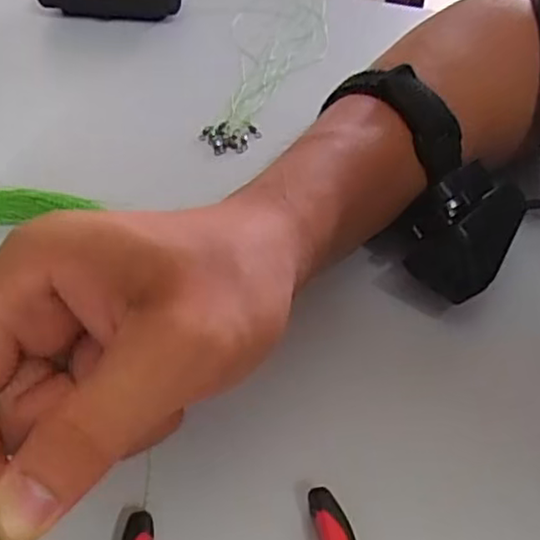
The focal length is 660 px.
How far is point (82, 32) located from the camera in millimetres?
506

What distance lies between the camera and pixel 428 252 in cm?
28.9

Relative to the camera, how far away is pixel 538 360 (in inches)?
11.28

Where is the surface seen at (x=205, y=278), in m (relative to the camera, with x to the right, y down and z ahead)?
(-0.018, 0.002, 0.185)

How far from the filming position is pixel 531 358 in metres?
0.287

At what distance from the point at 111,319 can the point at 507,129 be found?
0.752 ft

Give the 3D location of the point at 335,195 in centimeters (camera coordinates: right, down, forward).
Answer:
(2.3, -2.7, 23.5)

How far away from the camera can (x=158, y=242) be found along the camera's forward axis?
188mm

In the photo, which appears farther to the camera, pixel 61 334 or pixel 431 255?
pixel 431 255

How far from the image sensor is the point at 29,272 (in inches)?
6.93

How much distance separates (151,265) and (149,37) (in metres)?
0.372

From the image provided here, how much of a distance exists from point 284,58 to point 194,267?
310 mm

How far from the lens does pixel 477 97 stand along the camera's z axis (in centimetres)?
31.0

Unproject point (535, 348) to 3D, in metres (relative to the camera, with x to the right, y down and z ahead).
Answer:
(0.114, 0.034, 0.288)

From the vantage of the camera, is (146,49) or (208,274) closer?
(208,274)

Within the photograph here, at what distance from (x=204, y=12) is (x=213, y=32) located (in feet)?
0.051

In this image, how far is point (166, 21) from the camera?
492mm

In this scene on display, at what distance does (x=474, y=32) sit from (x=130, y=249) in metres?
0.226

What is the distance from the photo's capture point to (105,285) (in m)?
0.183

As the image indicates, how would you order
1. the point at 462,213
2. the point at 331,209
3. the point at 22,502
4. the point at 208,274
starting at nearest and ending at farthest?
the point at 22,502 < the point at 208,274 < the point at 331,209 < the point at 462,213

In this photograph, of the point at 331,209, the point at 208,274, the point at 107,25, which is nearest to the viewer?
the point at 208,274

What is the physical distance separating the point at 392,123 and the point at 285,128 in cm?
13.8

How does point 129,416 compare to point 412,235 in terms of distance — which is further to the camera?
point 412,235
